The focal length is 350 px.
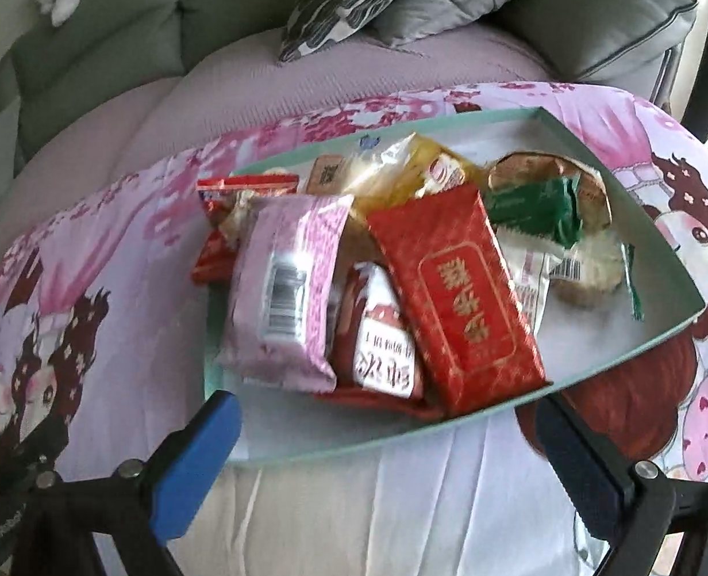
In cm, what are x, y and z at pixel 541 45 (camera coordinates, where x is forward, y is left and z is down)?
(38.6, -27.4, -37.1)

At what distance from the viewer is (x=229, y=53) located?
0.63 m

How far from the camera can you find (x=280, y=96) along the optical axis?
1.364 ft

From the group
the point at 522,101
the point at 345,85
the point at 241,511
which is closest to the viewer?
the point at 241,511

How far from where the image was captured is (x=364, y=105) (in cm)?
35.5

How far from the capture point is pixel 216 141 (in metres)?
0.38

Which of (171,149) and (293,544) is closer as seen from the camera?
(293,544)

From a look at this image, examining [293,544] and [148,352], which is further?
[148,352]

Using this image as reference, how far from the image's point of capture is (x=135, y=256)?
29.6cm

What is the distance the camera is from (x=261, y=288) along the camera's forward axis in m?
0.15

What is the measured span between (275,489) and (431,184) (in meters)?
0.19

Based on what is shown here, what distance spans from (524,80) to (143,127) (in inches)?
24.45

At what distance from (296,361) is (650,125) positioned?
0.45 m

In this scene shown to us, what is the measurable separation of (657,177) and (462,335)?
0.27 m

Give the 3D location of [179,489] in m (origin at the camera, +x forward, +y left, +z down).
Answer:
(0.068, 0.043, 0.048)

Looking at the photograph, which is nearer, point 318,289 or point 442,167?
point 318,289

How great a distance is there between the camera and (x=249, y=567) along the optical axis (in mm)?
140

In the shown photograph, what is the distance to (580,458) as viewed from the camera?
69mm

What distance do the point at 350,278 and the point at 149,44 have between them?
1054 millimetres

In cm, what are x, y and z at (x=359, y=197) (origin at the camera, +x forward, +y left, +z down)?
(20.9, -0.3, -5.5)

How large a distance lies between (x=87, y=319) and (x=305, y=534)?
273 mm

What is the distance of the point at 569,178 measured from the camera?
188 millimetres

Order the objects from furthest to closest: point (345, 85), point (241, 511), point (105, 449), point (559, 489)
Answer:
point (345, 85)
point (105, 449)
point (241, 511)
point (559, 489)
